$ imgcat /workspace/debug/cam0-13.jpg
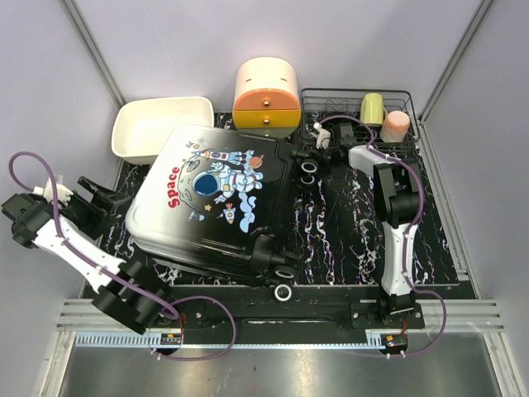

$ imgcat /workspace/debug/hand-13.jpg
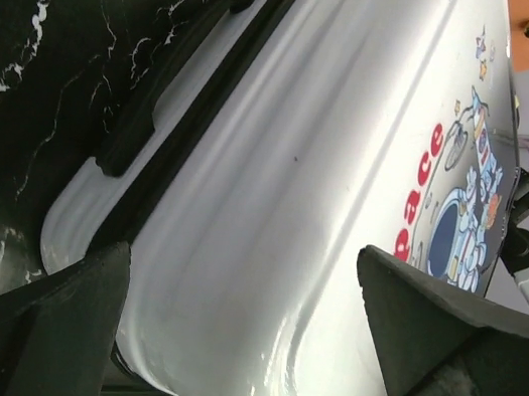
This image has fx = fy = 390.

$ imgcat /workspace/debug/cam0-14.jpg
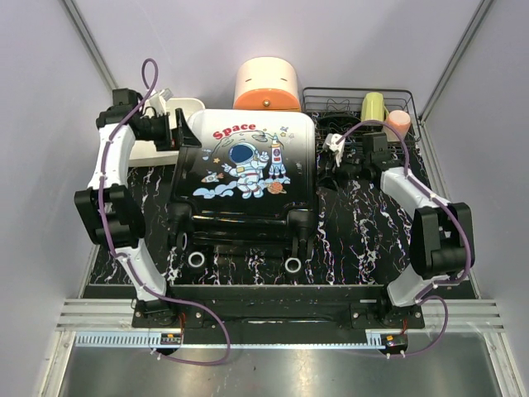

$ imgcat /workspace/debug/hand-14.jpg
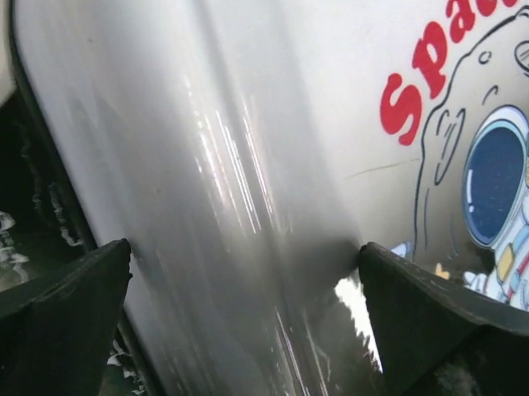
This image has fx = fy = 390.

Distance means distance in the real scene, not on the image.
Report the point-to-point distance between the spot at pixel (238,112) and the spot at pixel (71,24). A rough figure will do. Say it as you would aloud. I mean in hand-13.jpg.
seven inches
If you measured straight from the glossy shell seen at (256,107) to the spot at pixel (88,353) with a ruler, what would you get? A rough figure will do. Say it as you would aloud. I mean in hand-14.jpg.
three inches
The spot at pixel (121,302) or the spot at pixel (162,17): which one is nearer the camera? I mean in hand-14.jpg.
the spot at pixel (162,17)
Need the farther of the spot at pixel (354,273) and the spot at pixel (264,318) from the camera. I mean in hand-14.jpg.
the spot at pixel (354,273)
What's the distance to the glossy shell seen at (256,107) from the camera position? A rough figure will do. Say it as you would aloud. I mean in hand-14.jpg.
four inches
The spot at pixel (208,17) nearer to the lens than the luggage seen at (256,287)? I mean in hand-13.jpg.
no
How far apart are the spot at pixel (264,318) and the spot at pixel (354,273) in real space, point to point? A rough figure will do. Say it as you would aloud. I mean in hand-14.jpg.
two inches
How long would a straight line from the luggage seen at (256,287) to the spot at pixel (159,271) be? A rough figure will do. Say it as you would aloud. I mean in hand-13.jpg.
two inches
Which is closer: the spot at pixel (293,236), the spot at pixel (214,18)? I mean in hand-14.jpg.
the spot at pixel (214,18)
